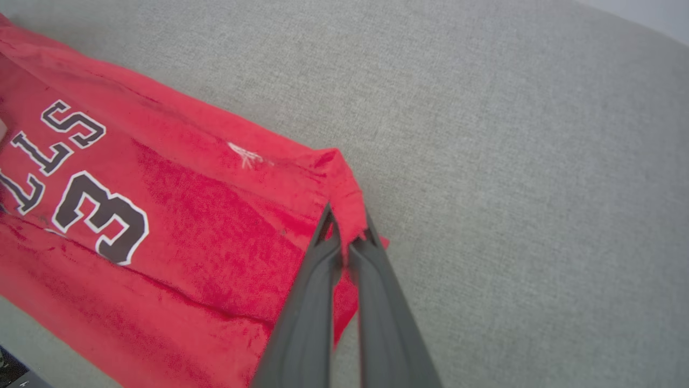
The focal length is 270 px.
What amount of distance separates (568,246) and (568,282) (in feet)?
0.077

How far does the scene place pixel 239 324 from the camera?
0.509ft

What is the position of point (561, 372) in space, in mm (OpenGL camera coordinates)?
(133, -110, -152)

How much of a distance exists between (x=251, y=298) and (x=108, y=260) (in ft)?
0.334

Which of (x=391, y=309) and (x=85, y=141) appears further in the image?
(x=85, y=141)

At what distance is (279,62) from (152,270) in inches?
6.92

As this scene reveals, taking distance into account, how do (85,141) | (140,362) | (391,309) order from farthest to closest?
(85,141) > (140,362) > (391,309)

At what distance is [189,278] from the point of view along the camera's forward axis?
0.539 ft

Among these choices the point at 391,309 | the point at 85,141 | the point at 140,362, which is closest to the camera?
the point at 391,309

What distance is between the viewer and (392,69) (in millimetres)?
209

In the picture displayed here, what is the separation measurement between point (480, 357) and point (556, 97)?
0.663 ft

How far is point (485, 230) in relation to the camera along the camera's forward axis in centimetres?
17.3

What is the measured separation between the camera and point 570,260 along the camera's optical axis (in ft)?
0.552

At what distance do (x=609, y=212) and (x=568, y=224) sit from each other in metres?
0.035

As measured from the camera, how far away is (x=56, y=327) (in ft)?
0.521

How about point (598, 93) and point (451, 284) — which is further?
point (598, 93)

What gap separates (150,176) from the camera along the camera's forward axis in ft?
0.605

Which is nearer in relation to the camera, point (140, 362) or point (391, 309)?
point (391, 309)

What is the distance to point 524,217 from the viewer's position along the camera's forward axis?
0.176 metres

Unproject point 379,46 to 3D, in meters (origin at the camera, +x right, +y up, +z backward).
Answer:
(0.031, 0.120, -0.217)

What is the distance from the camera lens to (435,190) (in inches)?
7.08

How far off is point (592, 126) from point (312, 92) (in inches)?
8.65

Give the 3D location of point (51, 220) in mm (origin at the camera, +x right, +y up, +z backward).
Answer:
(-206, -21, -177)
